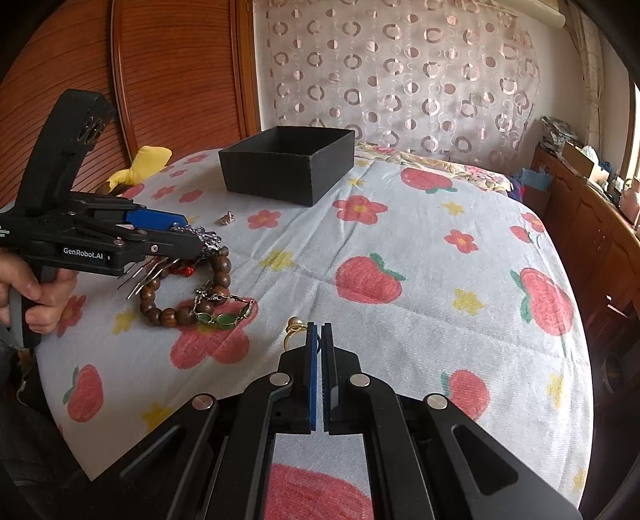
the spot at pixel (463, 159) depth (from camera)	163.9 cm.
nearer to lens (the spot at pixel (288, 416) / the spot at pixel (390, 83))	The spot at pixel (288, 416).
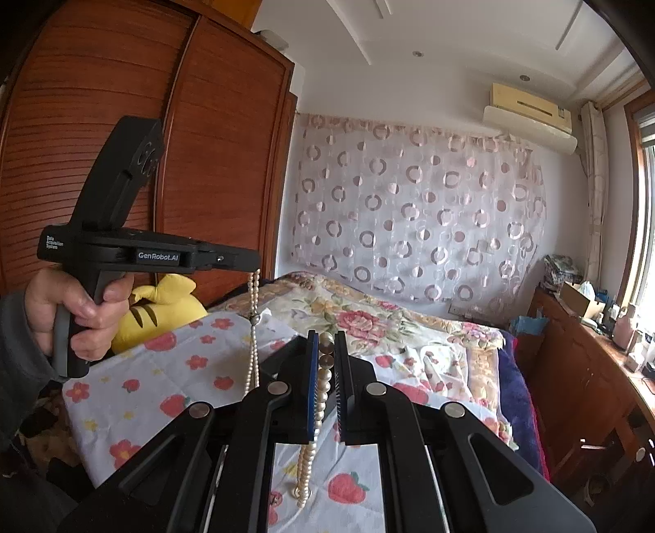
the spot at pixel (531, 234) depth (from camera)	154.6 cm.
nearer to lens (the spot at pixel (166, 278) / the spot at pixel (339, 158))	The spot at pixel (166, 278).
